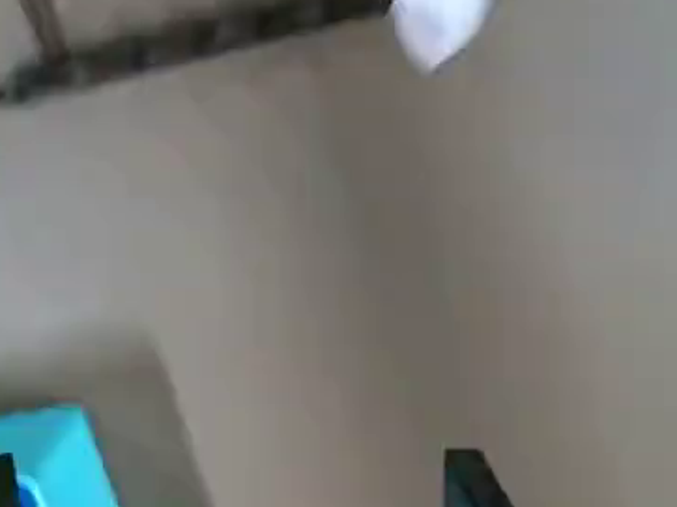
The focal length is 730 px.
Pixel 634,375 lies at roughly 51.8 centimetres from the camera.
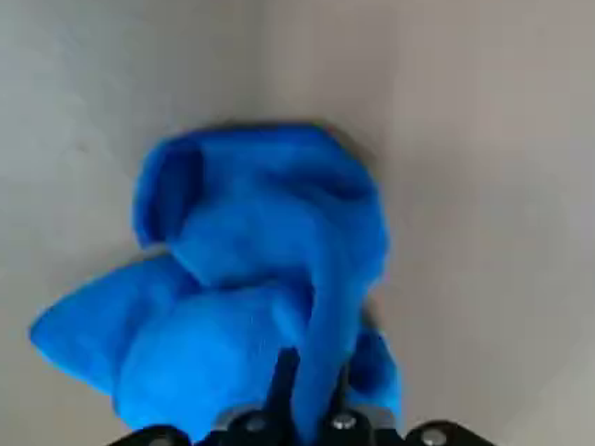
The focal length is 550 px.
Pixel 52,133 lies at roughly 22.3 centimetres from the camera.
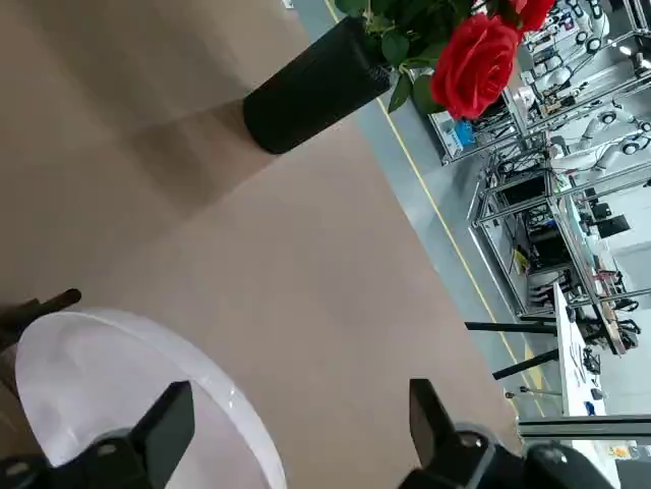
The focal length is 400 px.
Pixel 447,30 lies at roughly 42.5 centimetres from the camera.
